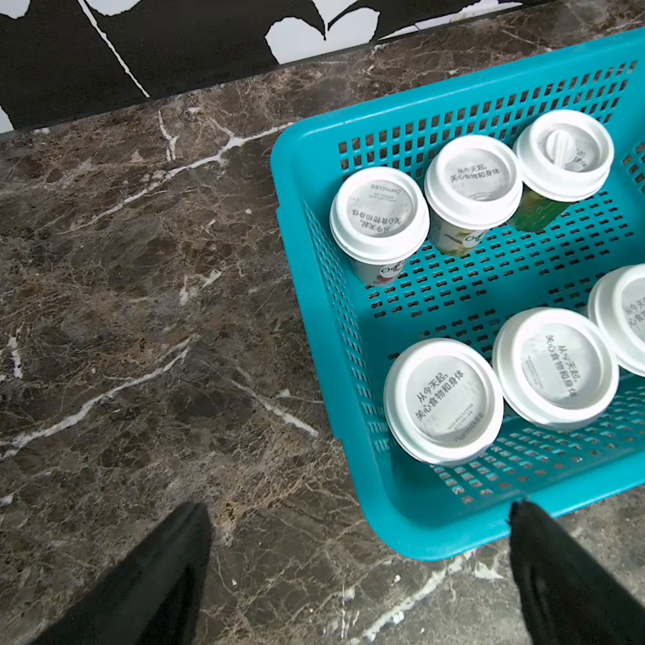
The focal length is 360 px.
1. Align with the yogurt cup at pixel (380, 209): left or right?
right
2. What's the remaining forward stroke to the yogurt cup at pixel (380, 209)? Measure in centimetres. A rough figure will do. Number only.
21
3. For the hand to aim right at the yogurt cup at pixel (380, 209), up or down according to its camera?
up
